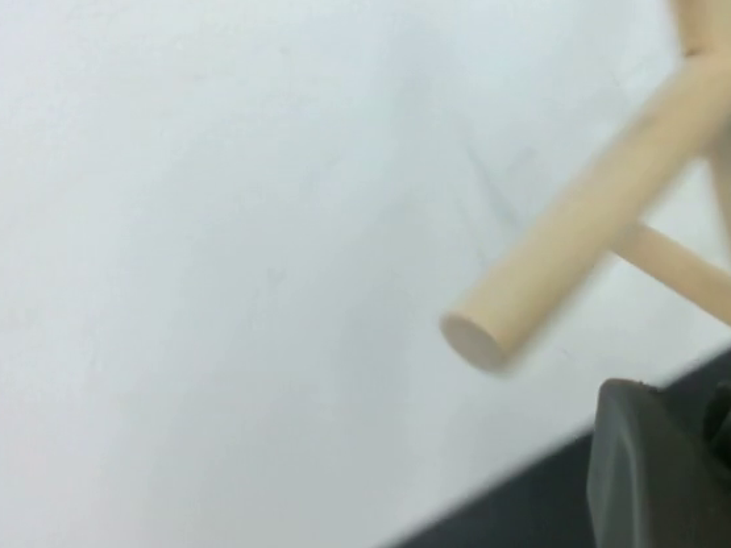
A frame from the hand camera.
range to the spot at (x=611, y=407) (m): 0.112
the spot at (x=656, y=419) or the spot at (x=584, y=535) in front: spot at (x=656, y=419)
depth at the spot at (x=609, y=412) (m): 0.110
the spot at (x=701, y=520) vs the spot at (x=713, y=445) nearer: spot at (x=701, y=520)
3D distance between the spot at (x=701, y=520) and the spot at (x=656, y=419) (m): 0.025
